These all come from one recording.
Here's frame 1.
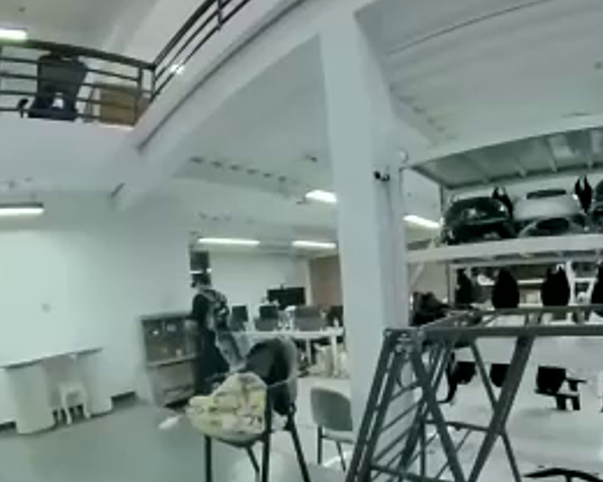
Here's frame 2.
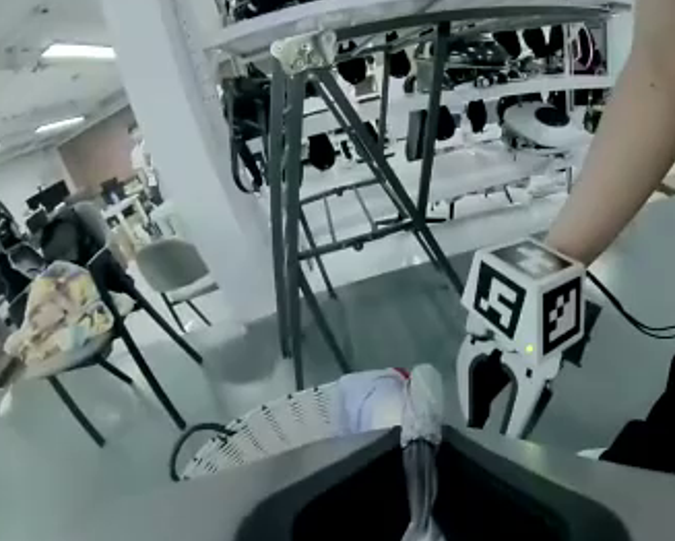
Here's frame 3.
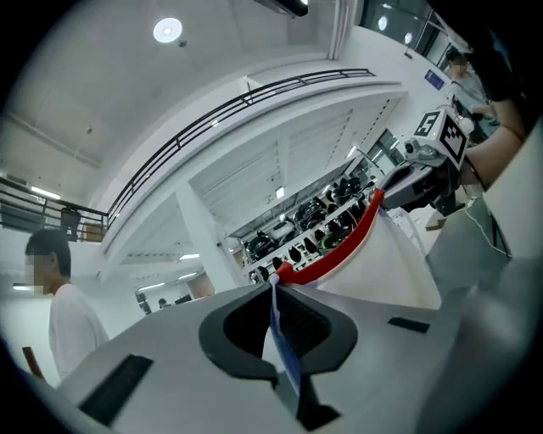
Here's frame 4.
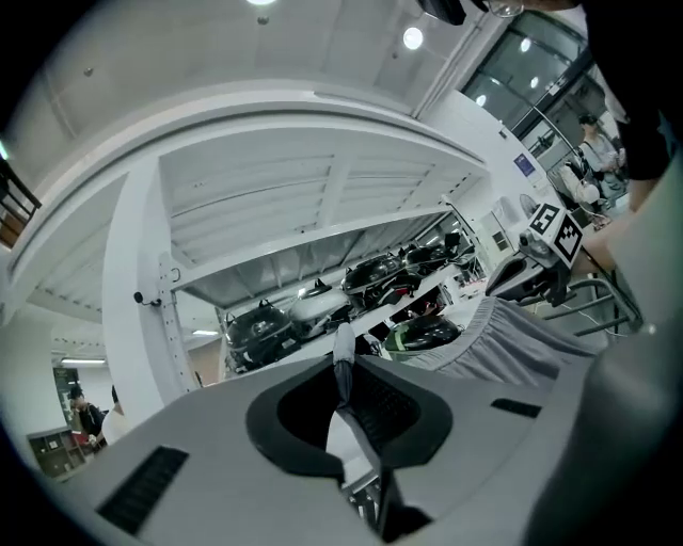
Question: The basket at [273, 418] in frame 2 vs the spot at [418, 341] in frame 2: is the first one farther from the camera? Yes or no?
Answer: No.

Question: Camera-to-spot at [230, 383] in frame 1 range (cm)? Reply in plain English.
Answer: Its depth is about 148 cm.

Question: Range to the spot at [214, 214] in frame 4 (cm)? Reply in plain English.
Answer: Close to 136 cm.

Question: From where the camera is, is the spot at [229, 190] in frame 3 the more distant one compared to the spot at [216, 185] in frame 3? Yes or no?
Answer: Yes.

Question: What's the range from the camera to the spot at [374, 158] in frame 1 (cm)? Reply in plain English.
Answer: Roughly 156 cm.

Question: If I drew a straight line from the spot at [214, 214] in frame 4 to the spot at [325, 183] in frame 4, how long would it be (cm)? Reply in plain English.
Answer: The distance is about 127 cm.

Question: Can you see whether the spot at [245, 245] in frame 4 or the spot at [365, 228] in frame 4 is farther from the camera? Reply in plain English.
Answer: The spot at [245, 245] in frame 4 is more distant.

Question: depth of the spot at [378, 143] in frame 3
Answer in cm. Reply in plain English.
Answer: The depth is 365 cm.

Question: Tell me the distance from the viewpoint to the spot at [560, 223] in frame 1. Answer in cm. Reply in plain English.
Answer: About 115 cm.

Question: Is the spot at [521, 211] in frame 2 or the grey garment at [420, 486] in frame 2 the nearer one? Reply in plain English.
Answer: It looks like the grey garment at [420, 486] in frame 2 is nearer.

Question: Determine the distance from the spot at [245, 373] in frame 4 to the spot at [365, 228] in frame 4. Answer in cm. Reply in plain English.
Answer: Just about 83 cm.

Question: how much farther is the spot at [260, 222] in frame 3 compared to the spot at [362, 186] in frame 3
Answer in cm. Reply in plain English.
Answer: Approximately 52 cm.

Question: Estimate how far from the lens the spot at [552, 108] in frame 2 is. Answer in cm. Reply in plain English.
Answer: Depth: 121 cm.

